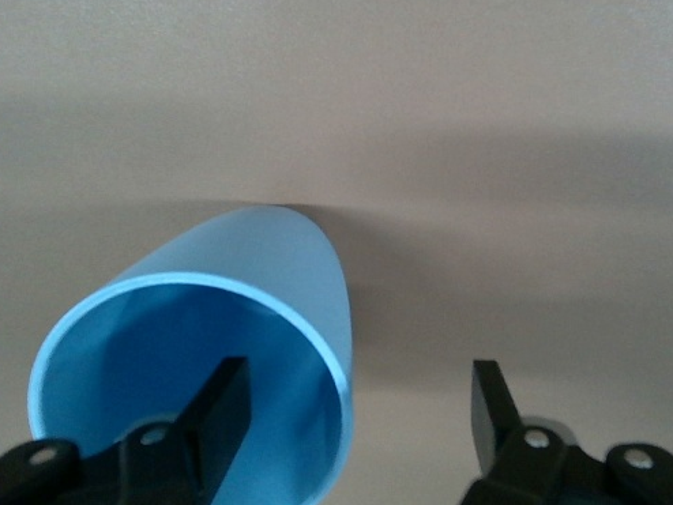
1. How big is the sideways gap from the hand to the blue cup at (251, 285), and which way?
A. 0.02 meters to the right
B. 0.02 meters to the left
B
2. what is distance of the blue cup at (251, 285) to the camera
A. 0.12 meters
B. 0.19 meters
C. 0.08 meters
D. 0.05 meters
A
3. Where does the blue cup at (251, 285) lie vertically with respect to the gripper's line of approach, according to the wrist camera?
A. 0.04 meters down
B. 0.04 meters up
B
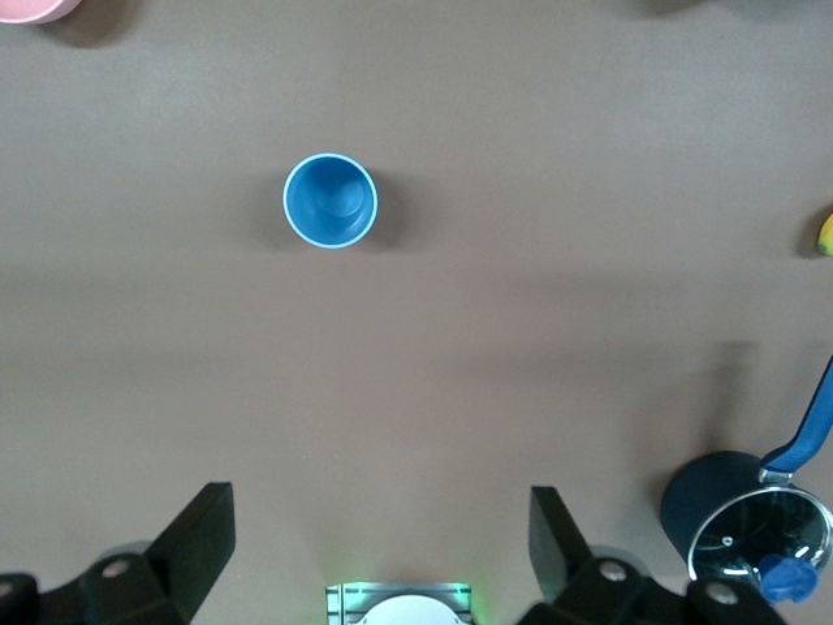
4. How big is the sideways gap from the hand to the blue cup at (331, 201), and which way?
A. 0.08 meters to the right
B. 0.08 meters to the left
B
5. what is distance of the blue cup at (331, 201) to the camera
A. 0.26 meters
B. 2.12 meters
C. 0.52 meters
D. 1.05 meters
C
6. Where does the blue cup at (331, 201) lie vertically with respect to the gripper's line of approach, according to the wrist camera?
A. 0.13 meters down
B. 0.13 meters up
B
